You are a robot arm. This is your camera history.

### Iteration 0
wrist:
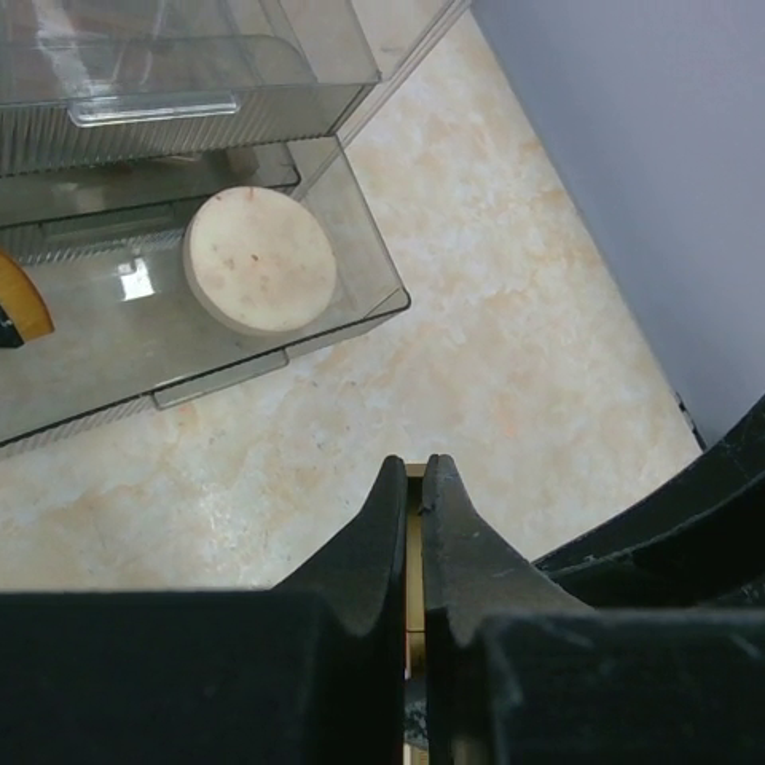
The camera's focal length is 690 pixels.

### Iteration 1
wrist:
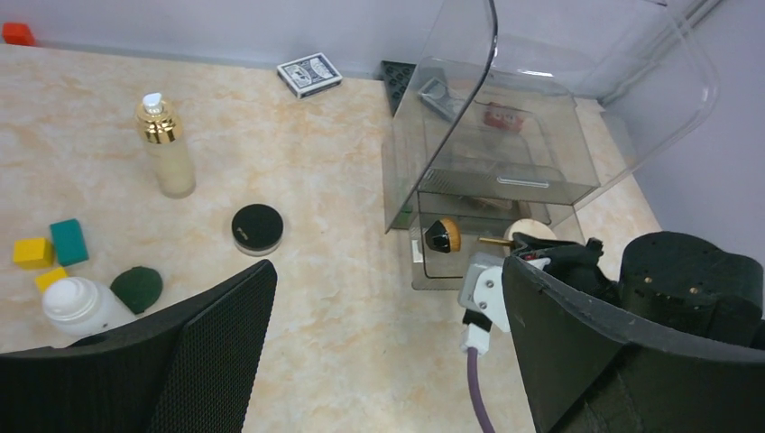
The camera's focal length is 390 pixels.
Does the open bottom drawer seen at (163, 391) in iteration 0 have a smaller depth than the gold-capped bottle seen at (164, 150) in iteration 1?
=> Yep.

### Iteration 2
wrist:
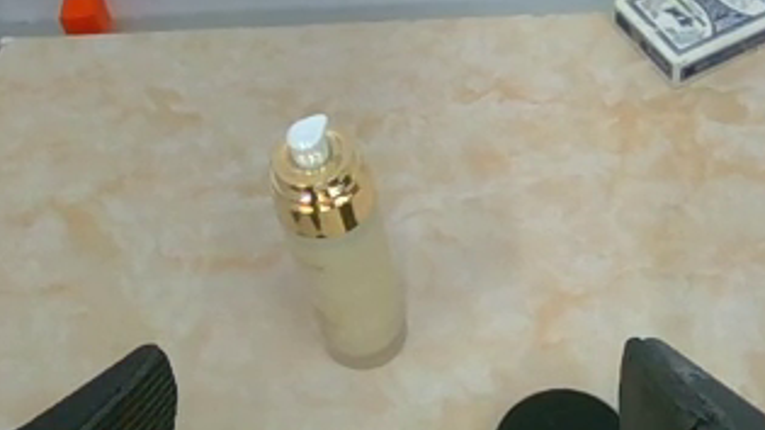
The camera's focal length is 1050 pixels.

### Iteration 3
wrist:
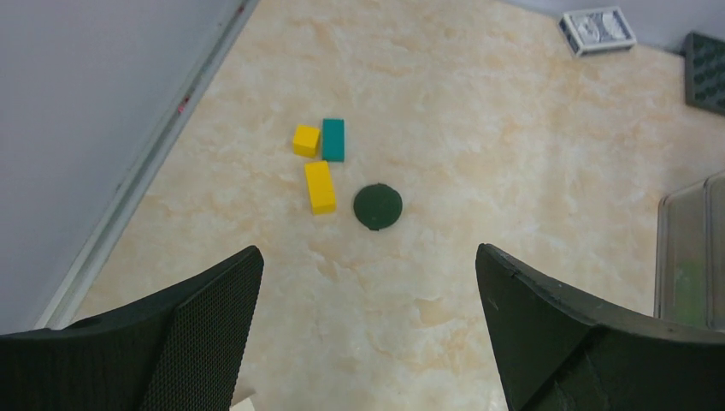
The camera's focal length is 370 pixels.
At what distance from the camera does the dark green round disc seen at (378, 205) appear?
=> 40.0 centimetres.
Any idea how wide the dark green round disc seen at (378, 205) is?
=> 5.1 centimetres.
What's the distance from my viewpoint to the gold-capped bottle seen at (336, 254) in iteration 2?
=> 44.6 centimetres.
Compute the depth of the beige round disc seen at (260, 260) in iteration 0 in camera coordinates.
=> 38.6 centimetres.
